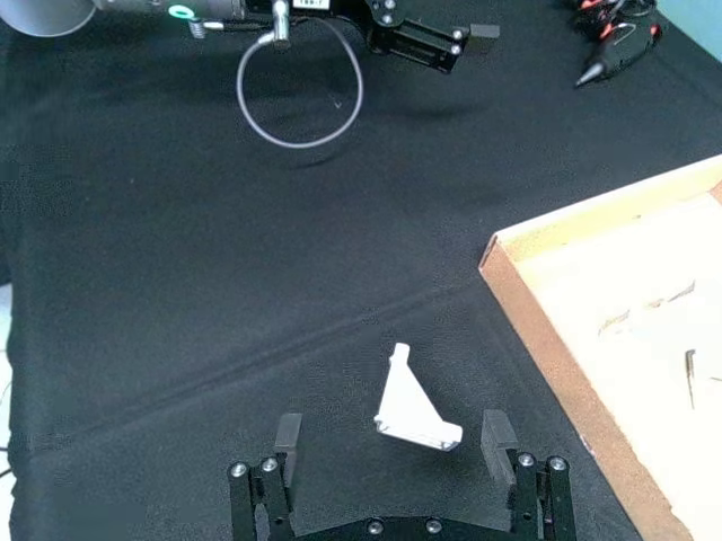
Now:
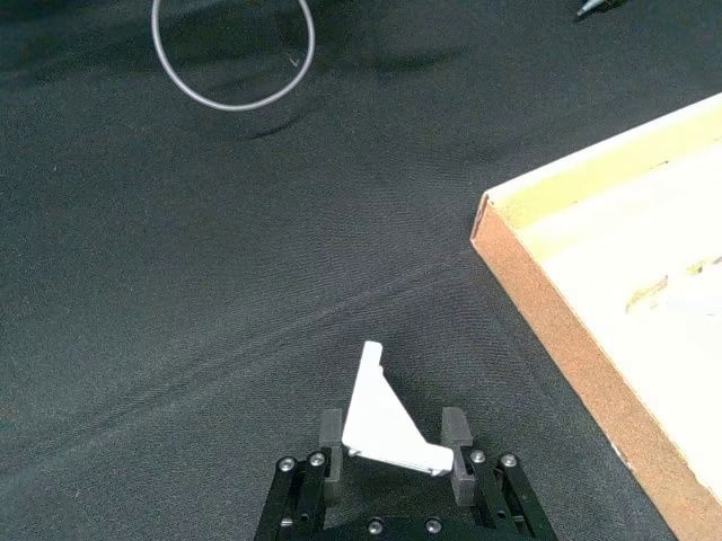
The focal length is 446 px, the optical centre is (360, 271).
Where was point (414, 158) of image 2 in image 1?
[435, 196]
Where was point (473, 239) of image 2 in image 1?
[481, 268]
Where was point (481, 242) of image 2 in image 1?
[487, 271]
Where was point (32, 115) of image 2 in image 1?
[112, 132]
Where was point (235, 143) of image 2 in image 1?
[286, 171]
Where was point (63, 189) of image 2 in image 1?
[140, 199]
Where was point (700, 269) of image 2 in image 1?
[658, 305]
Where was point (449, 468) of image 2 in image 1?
[460, 439]
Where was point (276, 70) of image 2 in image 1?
[322, 110]
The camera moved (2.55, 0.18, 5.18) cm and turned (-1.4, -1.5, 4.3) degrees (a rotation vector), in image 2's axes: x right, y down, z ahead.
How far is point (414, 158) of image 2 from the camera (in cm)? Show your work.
Same point in image 1: (435, 196)
Lens distortion: small
With the camera's turn undone = (435, 196) rotated by (1.4, 1.5, -4.3) degrees = (441, 178)
Shift in x = 441 - 414 = 27 px
Pixels from centre = 441 - 360 = 81 px
Depth = (focal length * move right - pixels from centre * move ahead) / shift = (446 * 2.55 - 81 * 5.18) / 27 = (1137.3 - 419.58) / 27 = 717.72 / 27 = 26.6 cm
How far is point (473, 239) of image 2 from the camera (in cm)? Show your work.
Same point in image 1: (481, 268)
Lens distortion: small
With the camera's turn undone = (481, 268) rotated by (1.4, 1.5, -4.3) degrees = (493, 247)
Shift in x = 493 - 473 = 20 px
Pixels from centre = 493 - 360 = 133 px
Depth = (focal length * move right - pixels from centre * move ahead) / shift = (446 * 2.55 - 133 * 5.18) / 20 = (1137.3 - 688.94) / 20 = 448.36 / 20 = 22.4 cm
